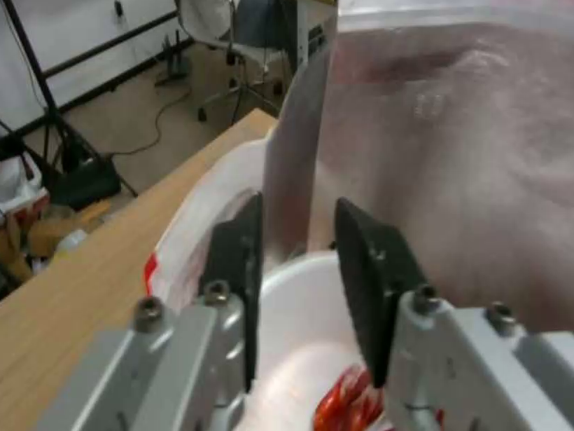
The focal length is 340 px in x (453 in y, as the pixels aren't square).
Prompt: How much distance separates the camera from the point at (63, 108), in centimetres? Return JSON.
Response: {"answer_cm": 246.3}

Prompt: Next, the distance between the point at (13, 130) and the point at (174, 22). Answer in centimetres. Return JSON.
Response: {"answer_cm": 137.1}

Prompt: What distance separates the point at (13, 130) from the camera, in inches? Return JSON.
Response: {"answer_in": 88.6}

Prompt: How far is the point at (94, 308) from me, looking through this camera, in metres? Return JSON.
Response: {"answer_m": 0.500}

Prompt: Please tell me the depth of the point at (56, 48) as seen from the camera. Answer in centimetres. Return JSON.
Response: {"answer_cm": 231.1}

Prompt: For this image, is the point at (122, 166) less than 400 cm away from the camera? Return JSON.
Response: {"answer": true}

